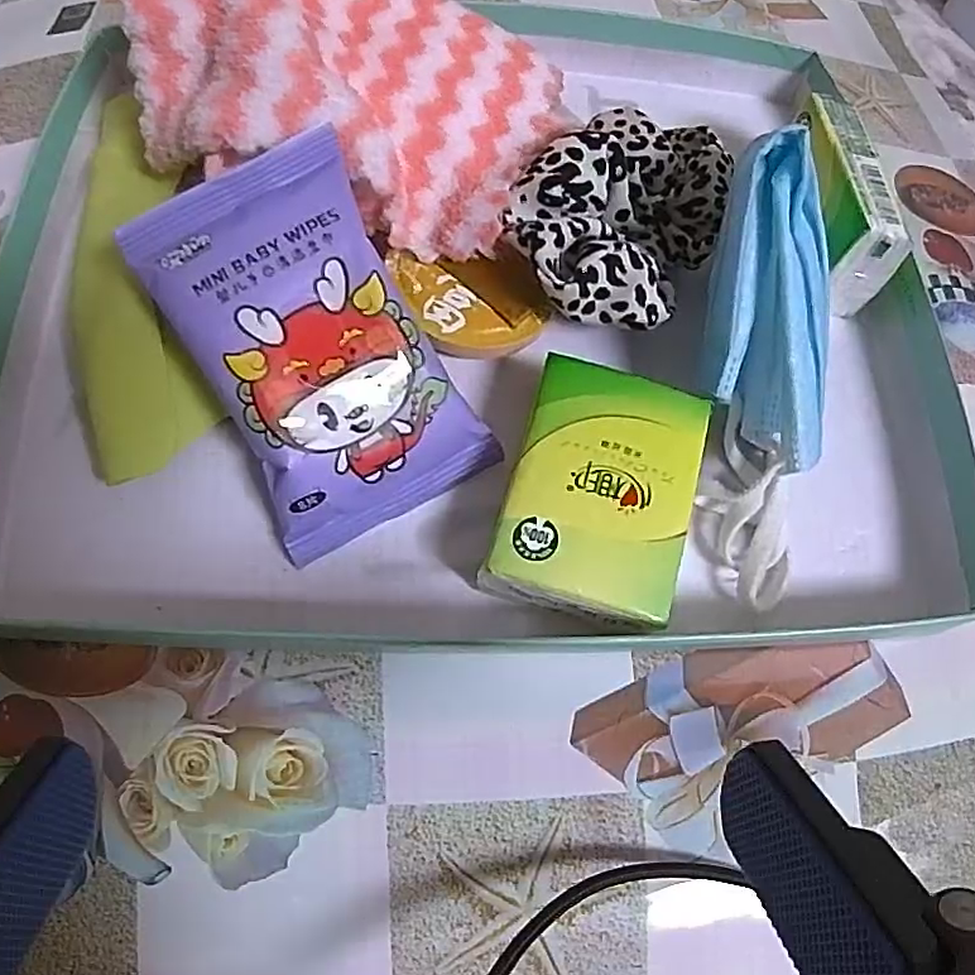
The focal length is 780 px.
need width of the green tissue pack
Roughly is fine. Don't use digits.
five centimetres
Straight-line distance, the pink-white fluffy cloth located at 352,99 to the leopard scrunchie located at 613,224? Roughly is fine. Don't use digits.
eight centimetres
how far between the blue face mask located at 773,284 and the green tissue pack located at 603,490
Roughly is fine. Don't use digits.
seven centimetres
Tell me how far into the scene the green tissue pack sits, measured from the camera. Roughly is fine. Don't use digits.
nineteen centimetres
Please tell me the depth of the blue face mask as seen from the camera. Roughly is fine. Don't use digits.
eighteen centimetres
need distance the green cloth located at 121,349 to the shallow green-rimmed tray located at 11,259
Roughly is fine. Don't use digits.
six centimetres
